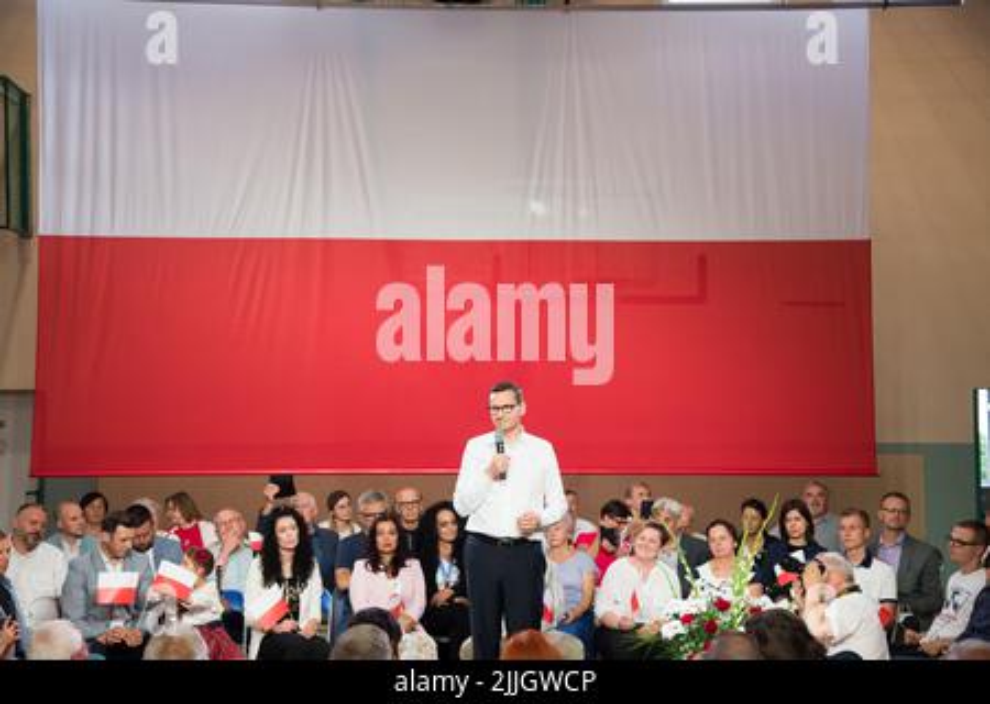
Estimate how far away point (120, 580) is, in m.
6.703
